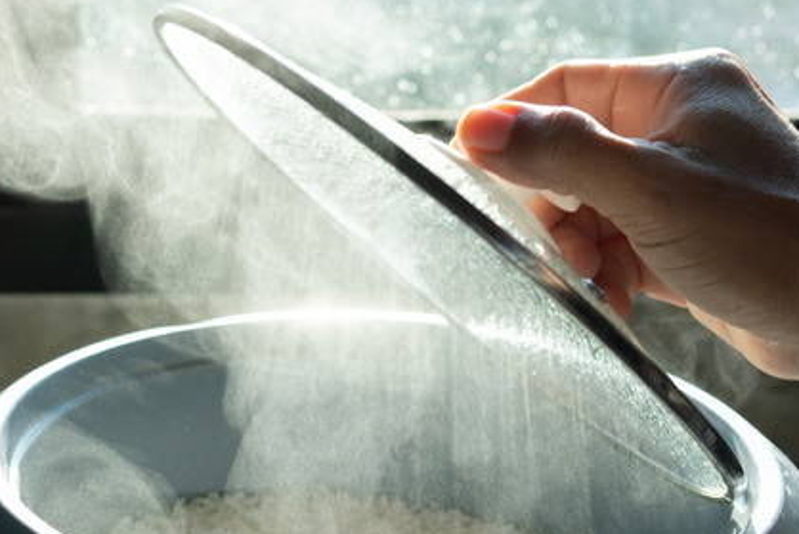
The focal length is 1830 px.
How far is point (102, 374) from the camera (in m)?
0.770
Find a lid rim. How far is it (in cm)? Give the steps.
Location: (457, 205)
Endpoints: (171, 4), (738, 464)
Span in the image = √((738 - 171)² + (464 - 4)²) = 730 px
Physical span ≈ 22.8 cm
Distance = focal length × physical span / span in the image = 1830 × 22.8 / 730 = 57.2 cm
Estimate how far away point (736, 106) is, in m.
0.677
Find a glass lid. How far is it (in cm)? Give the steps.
Location: (453, 247)
Endpoints: (161, 12), (734, 483)
Span in the image = √((734 - 161)² + (483 - 12)²) = 742 px
Physical span ≈ 25.6 cm
Distance = focal length × physical span / span in the image = 1830 × 25.6 / 742 = 63.1 cm
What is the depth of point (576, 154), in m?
0.651
